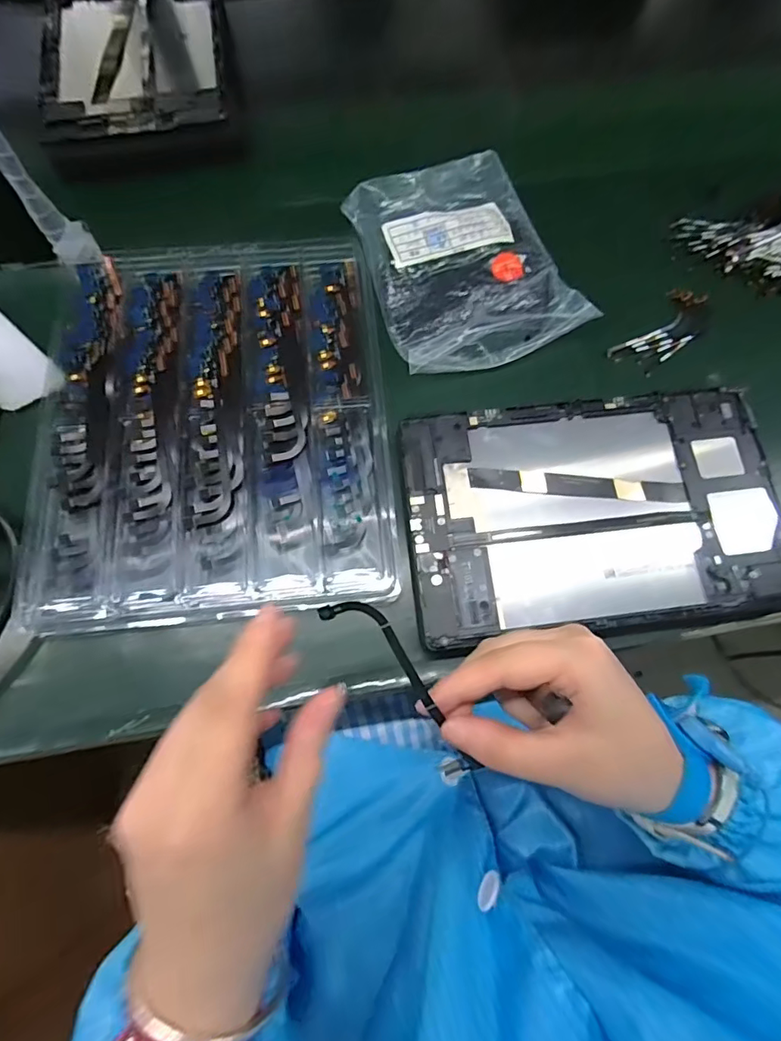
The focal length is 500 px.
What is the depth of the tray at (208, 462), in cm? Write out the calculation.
Opposite edges: (208, 248), (208, 620)
Real size: about 25.2 cm
Size in the image = 620 - 248 = 372 px
Depth = focal length * real size / size in the image = 500 * 25.2 / 372 = 33.9 cm
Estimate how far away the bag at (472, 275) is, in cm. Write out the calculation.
Opposite edges: (411, 171), (510, 363)
Real size: about 16.3 cm
Size in the image = sqrt((510 - 411)^2 + (363 - 171)^2) = 216 px
Depth = focal length * real size / size in the image = 500 * 16.3 / 216 = 37.7 cm
